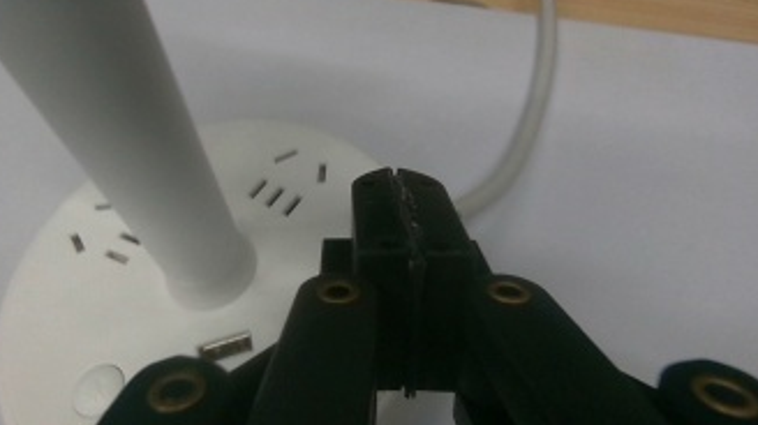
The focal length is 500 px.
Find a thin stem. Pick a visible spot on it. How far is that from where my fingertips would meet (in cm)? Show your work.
Where the fingertips would meet: at (383, 216), depth ≈ 11.2 cm
Thin stem: at (119, 84), depth ≈ 7.6 cm
Ahead = object depth - fingertip depth = 7.6 - 11.2 = -3.6 cm
Right of the fingertips ≈ -4.3 cm
Down from the fingertips ≈ -2.2 cm
Total distance = √(ahead² + right² + down²) = √((-3.6)² + (-4.3)² + (-2.2)²) = 6.0 cm
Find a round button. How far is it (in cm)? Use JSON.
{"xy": [102, 386], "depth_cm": 11.8}
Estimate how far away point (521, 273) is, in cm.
16.1
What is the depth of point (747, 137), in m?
0.19
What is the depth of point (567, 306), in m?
0.15
